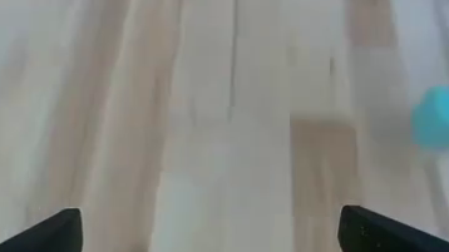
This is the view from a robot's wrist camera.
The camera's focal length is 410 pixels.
(1) From where this photo was taken, how far away is the cube at [448, 118]? Reply in plain English.
Solution: That's 25.7 cm.
(2) Compute the lateral displacement of the cube at [448, 118] from the center of the fingertips. Reply in plain English.
Solution: From here, 16.5 cm right.
